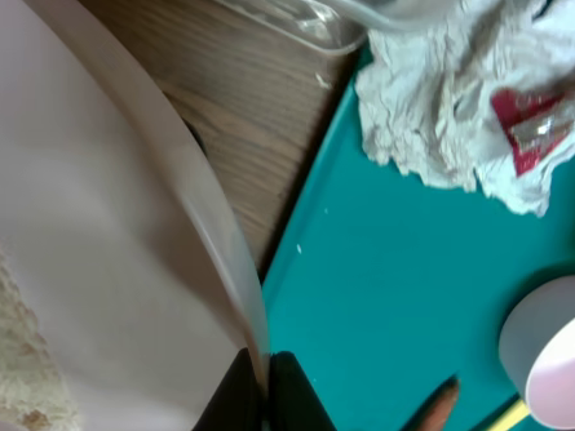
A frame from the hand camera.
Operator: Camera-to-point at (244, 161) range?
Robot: About 0.249 m.
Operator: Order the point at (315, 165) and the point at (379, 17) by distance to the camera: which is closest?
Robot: The point at (379, 17).
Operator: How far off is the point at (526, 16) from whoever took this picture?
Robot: About 0.223 m.
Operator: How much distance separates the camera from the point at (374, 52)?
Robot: About 0.220 m.
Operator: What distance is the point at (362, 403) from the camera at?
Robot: About 0.337 m.
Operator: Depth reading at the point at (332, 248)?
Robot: About 0.282 m.
